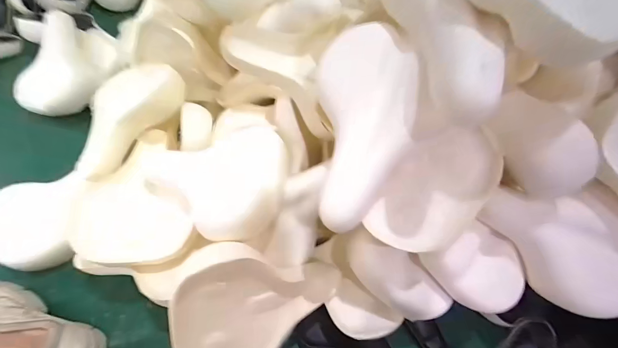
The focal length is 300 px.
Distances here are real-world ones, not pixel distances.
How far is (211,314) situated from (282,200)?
0.592ft

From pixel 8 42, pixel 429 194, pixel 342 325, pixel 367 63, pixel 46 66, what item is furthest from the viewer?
pixel 8 42

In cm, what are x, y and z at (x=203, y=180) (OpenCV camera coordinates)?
(-17.6, 1.1, 49.1)

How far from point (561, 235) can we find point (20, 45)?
1.343m

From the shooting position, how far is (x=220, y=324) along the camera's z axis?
0.402m

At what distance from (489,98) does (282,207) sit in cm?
29.7

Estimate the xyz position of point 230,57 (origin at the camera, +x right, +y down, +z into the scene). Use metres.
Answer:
(-0.106, -0.158, 0.400)

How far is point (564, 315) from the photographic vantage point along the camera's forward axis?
0.430m

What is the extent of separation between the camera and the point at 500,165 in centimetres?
36.0

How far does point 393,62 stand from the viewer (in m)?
0.343

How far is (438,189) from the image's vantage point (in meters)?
0.389

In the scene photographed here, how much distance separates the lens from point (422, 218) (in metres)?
0.393

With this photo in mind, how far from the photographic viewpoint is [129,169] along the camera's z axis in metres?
0.529

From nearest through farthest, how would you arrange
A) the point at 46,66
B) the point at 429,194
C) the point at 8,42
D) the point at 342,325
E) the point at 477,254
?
1. the point at 429,194
2. the point at 477,254
3. the point at 342,325
4. the point at 46,66
5. the point at 8,42

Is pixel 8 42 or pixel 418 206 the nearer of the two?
pixel 418 206

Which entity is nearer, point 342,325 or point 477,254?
point 477,254

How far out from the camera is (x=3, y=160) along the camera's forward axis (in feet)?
2.255

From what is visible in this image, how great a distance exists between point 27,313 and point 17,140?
463 mm

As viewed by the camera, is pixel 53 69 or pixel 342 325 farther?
pixel 53 69

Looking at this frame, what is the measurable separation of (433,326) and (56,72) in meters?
1.024

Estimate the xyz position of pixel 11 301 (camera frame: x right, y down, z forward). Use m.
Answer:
(-0.485, 0.208, 0.482)

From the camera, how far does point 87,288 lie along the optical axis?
542mm

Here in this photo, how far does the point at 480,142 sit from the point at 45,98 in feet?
3.105
